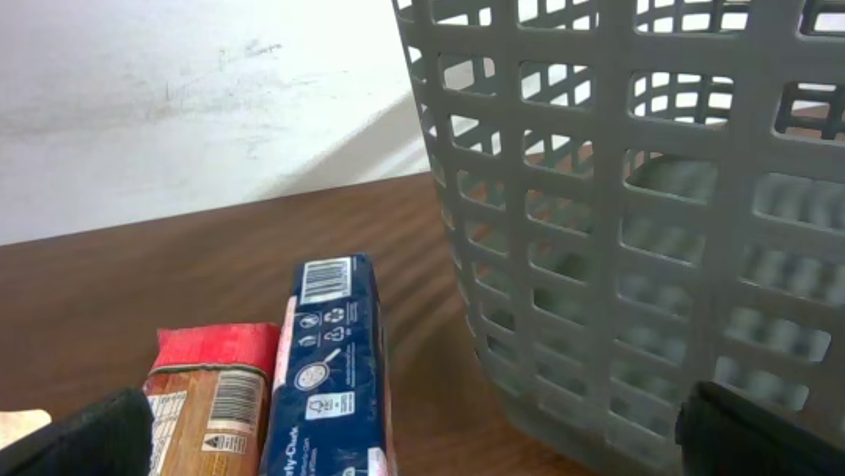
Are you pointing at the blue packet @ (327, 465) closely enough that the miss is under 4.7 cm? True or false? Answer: false
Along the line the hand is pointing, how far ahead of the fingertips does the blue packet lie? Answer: 7.2 cm
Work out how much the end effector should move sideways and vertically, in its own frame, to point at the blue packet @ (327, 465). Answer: 4.2 cm left and 10.1 cm down
